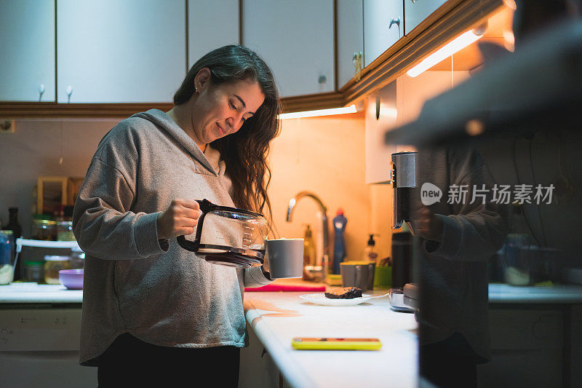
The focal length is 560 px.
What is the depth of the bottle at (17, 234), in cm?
272.1
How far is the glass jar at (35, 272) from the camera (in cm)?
260.5
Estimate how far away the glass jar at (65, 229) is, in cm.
263.7
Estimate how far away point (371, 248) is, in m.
2.510
